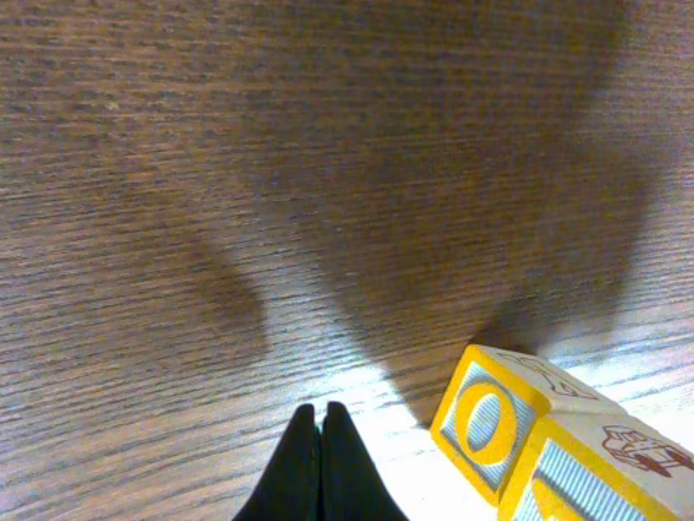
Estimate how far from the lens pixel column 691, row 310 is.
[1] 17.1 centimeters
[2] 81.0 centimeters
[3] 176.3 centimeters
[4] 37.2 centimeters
1
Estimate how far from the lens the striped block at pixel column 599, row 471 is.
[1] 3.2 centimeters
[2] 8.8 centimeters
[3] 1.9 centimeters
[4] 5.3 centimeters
2
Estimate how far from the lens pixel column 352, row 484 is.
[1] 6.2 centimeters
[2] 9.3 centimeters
1
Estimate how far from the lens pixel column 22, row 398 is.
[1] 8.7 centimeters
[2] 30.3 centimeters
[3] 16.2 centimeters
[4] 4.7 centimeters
1
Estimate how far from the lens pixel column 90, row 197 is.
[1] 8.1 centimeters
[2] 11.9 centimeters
1
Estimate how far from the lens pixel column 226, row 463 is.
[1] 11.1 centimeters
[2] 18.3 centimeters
1
